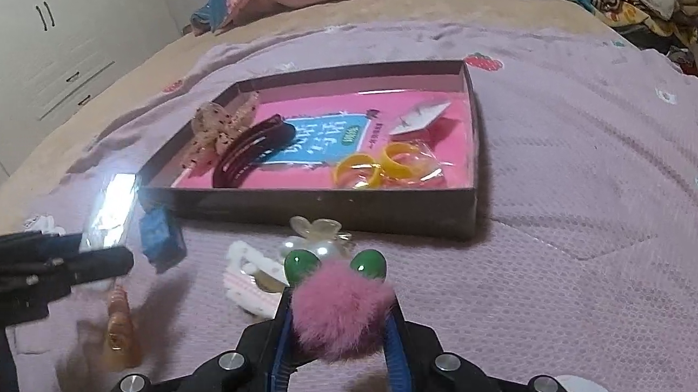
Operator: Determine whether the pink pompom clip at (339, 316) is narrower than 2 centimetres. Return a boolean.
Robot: false
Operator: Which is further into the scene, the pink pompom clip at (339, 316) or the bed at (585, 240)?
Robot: bed
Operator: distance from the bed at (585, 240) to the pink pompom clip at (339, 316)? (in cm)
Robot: 17.0
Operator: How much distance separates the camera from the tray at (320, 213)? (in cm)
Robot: 21.6
